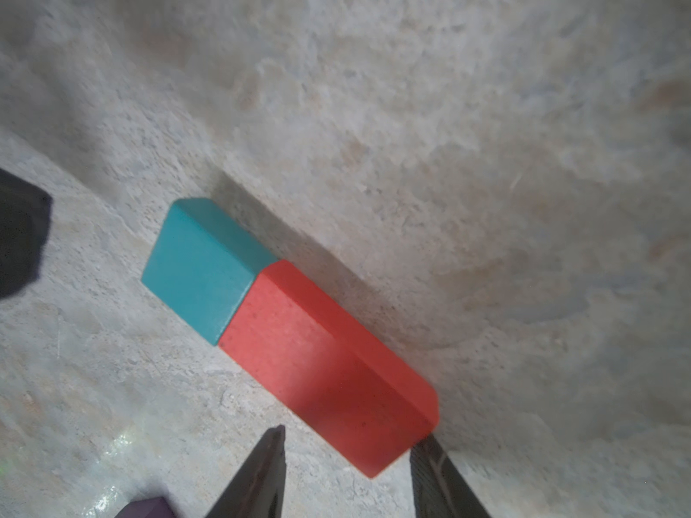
Which is the far one, the point at (130, 126) or the red block @ (329, 367)?
a: the point at (130, 126) b: the red block @ (329, 367)
=> a: the point at (130, 126)
Q: distance between the red block @ (329, 367) and the point at (596, 203)?
a: 16.8 cm b: 7.7 cm
=> b: 7.7 cm
What distance separates the point at (621, 333) from the camera?
a: 11.6 cm b: 4.8 cm c: 3.1 cm d: 7.4 cm
=> d: 7.4 cm
Estimate the real-world distance between the point at (621, 333) and the point at (130, 126).
a: 15.8 cm b: 11.0 cm c: 7.6 cm d: 22.9 cm
=> a: 15.8 cm
Can you tell how far the point at (287, 273) is from the camera?
a: 17.0 cm b: 2.2 cm c: 4.3 cm d: 8.6 cm
=> d: 8.6 cm
How much distance separates the camera from the point at (489, 374)?
a: 14.2 cm b: 23.6 cm c: 8.6 cm
=> c: 8.6 cm
How much is the distance from the point at (449, 32) to the point at (287, 273)?
a: 7.0 cm b: 1.6 cm c: 0.8 cm d: 3.4 cm
=> a: 7.0 cm
